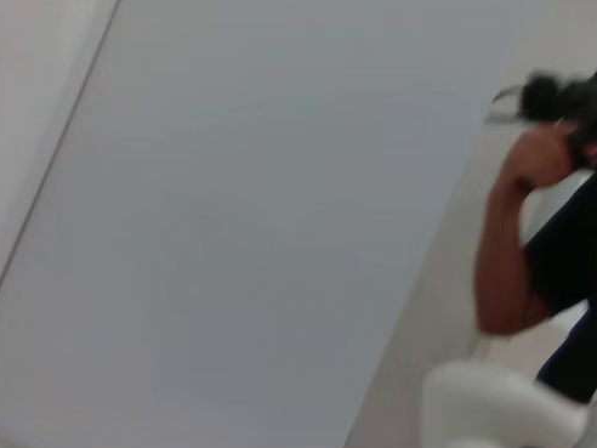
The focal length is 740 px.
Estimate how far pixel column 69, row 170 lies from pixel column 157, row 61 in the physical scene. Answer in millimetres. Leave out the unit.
139
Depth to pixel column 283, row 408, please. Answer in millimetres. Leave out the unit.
714
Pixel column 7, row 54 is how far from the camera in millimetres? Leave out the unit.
603
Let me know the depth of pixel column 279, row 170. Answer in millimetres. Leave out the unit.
714
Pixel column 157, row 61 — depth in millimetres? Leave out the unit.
722
